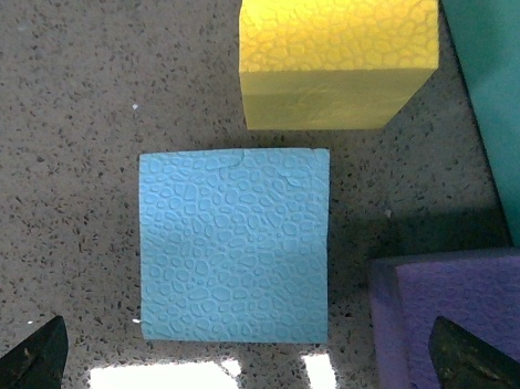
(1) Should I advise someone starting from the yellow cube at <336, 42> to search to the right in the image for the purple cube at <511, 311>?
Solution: yes
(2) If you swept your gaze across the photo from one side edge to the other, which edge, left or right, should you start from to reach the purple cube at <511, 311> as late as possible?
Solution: left
